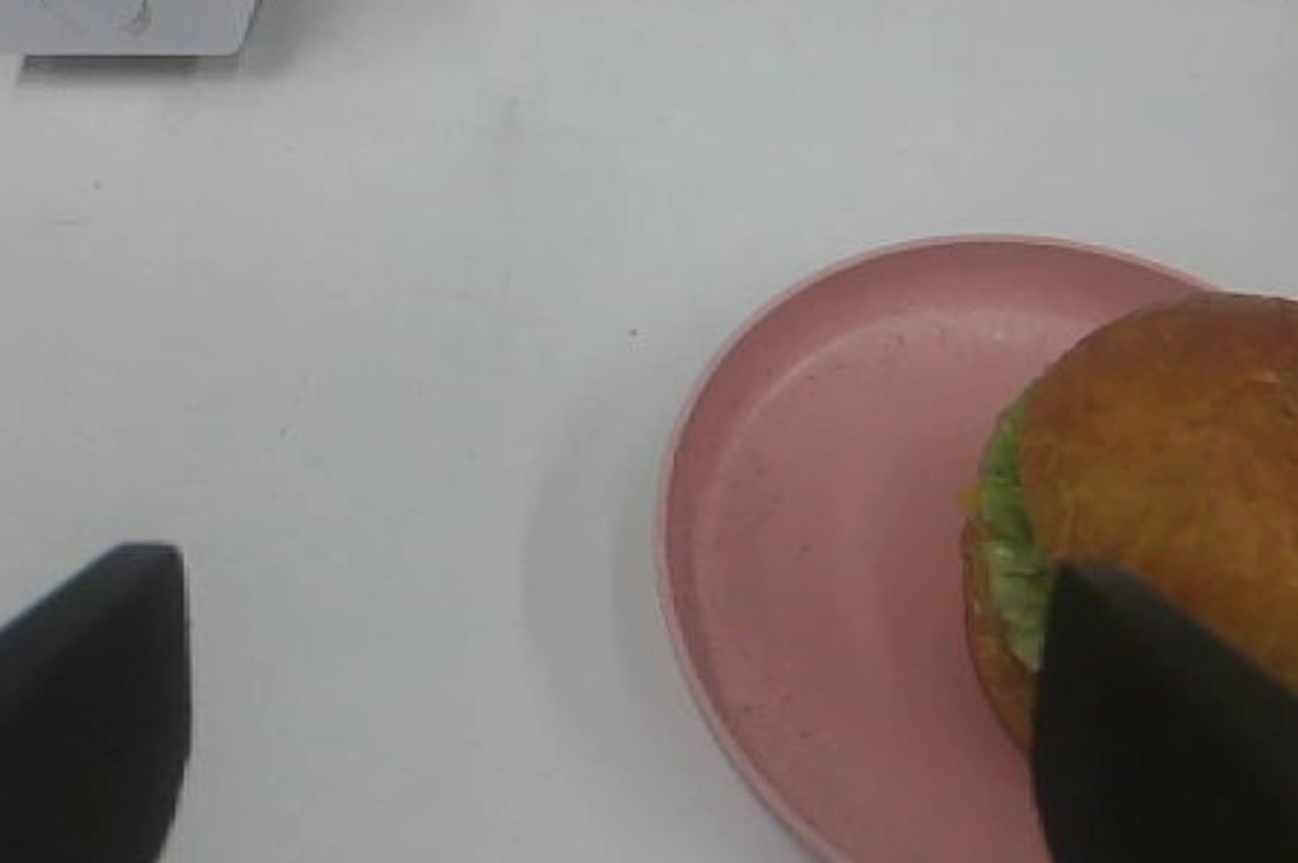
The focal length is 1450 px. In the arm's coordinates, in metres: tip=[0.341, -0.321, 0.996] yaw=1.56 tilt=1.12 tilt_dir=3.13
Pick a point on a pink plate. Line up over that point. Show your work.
Pink plate: at (818, 564)
Where the gripper would land: below the image
Offset right in the image ≈ 0.058 m
Offset up in the image ≈ 0.151 m
Image right, in the arm's axes = (cos(yaw), sin(yaw)) = (cos(1.56), sin(1.56)) = (0.011, 1.000)
Image up, in the arm's axes = (-sin(yaw), cos(yaw)) = (-1.000, 0.011)
Move = offset right × image right + offset up × image up = 0.058 × (0.011, 1.000) + 0.151 × (-1.000, 0.011) = (-0.150, 0.060) m
New position = tip + move = (0.341, -0.321) + (-0.150, 0.060) = (0.191, -0.261) m
Length of the move = √((-0.150)² + 0.060²) = 0.162 m
Lined up to begin with (within 0.02 m)? 0.162 ≥ 0.02, so no
